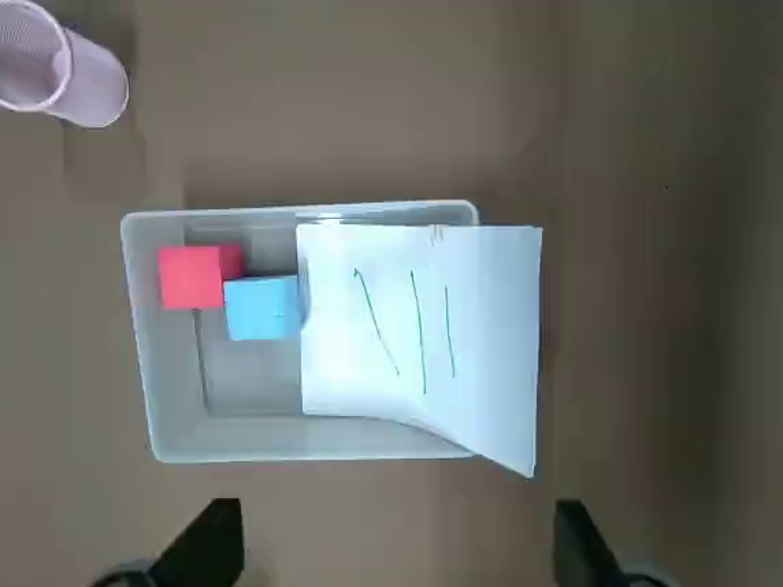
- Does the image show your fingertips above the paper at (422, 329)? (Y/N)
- N.
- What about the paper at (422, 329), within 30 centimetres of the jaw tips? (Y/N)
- N.
